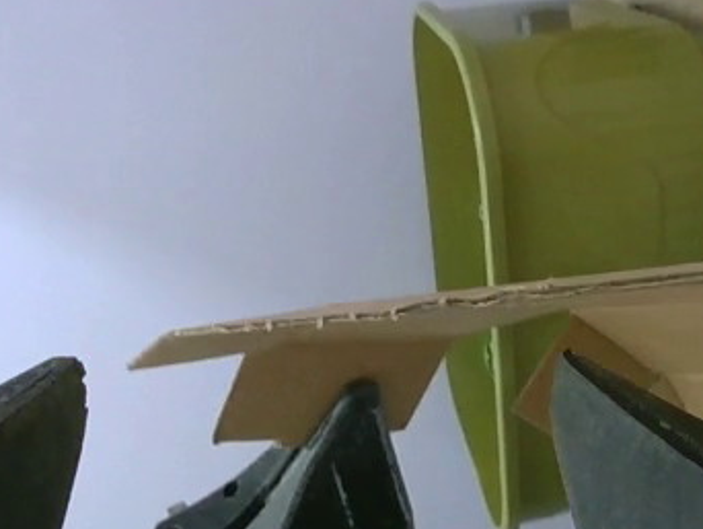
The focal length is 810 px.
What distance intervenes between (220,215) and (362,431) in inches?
20.68

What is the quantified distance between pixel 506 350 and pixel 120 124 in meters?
0.469

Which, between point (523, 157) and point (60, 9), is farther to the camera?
point (60, 9)

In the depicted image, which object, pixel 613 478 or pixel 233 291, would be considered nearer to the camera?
pixel 613 478

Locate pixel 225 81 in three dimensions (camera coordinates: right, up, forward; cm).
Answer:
(-12.4, 17.9, 78.8)

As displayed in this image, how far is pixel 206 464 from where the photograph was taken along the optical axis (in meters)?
0.816

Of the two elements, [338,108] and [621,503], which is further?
[338,108]

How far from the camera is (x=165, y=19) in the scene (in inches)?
30.75

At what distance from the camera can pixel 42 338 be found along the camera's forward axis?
31.54 inches

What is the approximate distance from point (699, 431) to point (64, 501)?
0.096 metres

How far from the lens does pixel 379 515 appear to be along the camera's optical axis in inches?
12.81

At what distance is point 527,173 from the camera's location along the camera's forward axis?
0.464m

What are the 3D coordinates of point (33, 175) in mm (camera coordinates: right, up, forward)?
(-315, 88, 788)

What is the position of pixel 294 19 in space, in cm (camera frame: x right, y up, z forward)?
(-5.6, 23.8, 78.6)

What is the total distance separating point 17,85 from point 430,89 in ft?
1.330

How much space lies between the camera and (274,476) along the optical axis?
0.316 metres

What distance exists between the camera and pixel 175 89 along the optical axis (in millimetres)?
786

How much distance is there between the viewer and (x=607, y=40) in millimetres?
496

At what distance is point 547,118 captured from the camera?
462 millimetres

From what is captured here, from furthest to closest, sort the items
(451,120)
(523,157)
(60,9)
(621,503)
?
(60,9) → (451,120) → (523,157) → (621,503)

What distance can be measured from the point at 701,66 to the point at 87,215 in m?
0.567

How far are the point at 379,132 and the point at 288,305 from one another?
193mm

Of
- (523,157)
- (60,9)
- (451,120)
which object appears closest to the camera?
(523,157)
